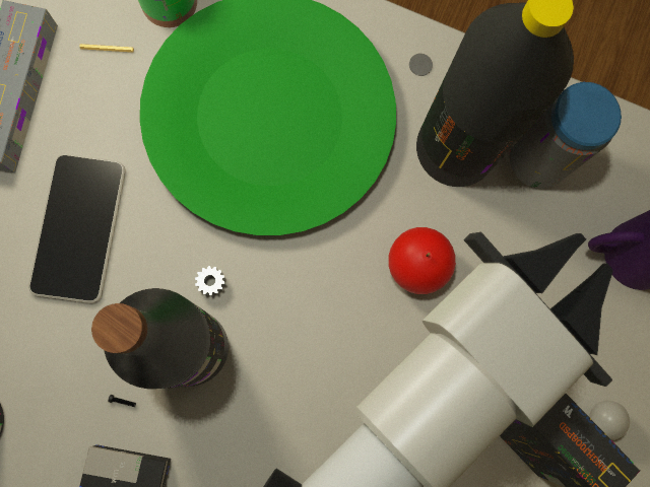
Prompt: What is the direct line distance between pixel (603, 178) and the plate @ (267, 115)? Use a full sentence.
Response: The segment joining pixel (603, 178) and the plate @ (267, 115) has a length of 368 millimetres.

Prompt: What is the direct line distance between the bottle @ (496, 88) and the box @ (7, 87)? Use a full sentence.
Response: The segment joining the bottle @ (496, 88) and the box @ (7, 87) has a length of 490 millimetres.

Prompt: What is the direct line distance between pixel (580, 445) and pixel (12, 16)? Use a full sentence.
Response: The segment joining pixel (580, 445) and pixel (12, 16) has a length of 674 millimetres.

Prompt: What is the direct line distance between pixel (649, 121) and pixel (273, 368)? Use a full sentence.
Response: The segment joining pixel (649, 121) and pixel (273, 368) has a length of 488 millimetres.

Prompt: What is the direct line distance between pixel (242, 9) and pixel (391, 259)? Use a full sentence.
Response: The segment joining pixel (242, 9) and pixel (391, 259) has a length of 314 millimetres.

Prompt: Estimate the camera's range to the box @ (7, 87). Use a full sentence.
Response: The camera is separated from the box @ (7, 87) by 756 millimetres.

